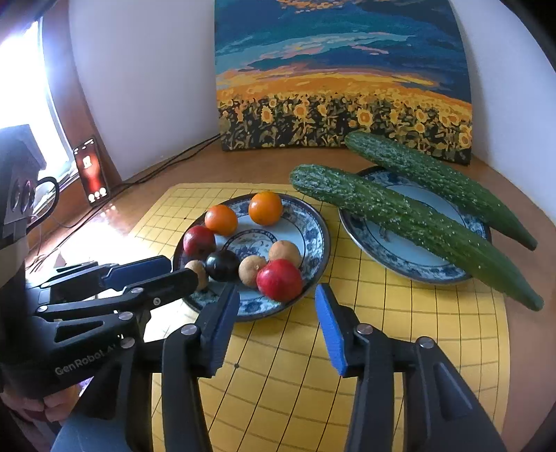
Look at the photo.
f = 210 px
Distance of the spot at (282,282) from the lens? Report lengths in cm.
Approx. 13.6cm.
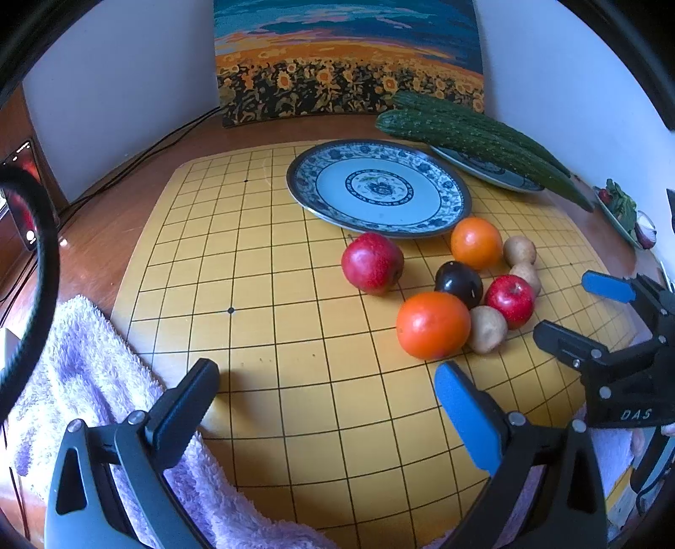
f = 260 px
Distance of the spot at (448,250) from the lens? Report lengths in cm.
Approx. 16.2cm.
